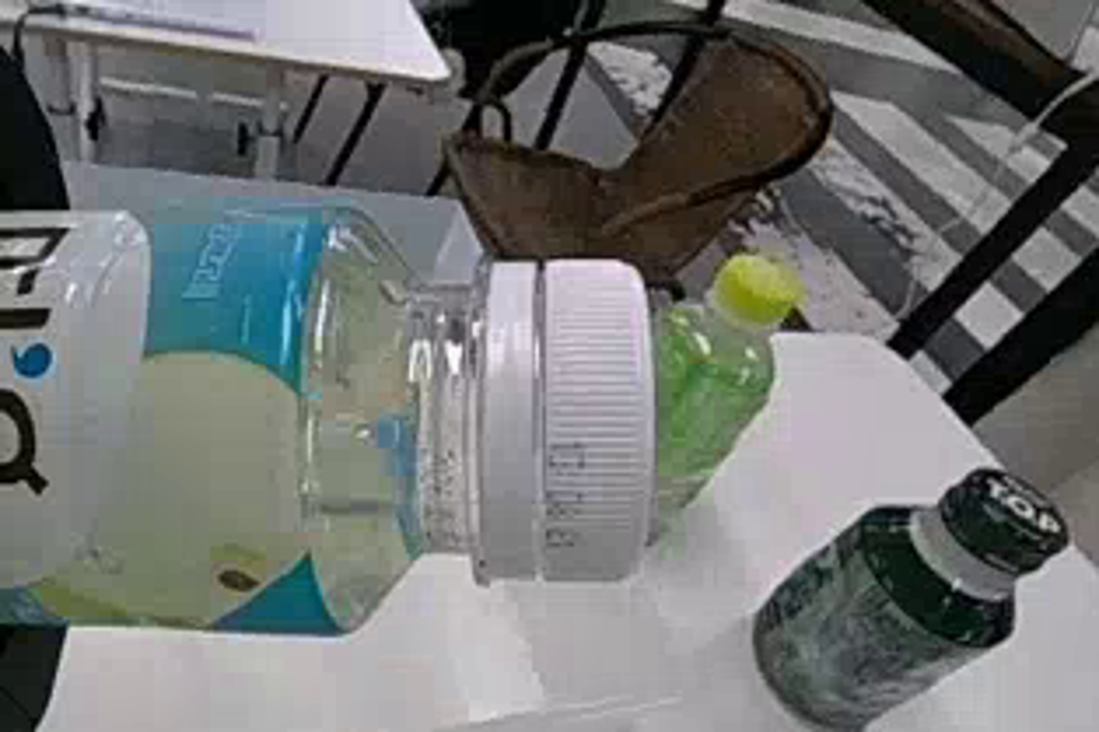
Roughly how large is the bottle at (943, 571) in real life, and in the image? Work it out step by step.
Real size: about 13.3 cm
Opposite edges: (767, 681), (1050, 505)
Size in the image = sqrt((1050 - 767)^2 + (681 - 505)^2) = 333 px
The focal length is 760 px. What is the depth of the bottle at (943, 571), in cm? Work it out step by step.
Depth = focal length * real size / size in the image = 760 * 13.3 / 333 = 30.4 cm
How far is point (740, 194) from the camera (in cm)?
116.5
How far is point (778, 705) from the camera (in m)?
0.346
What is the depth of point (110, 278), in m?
0.091
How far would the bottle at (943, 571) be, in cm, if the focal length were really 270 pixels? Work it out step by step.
Depth = focal length * real size / size in the image = 270 * 13.3 / 333 = 10.8 cm
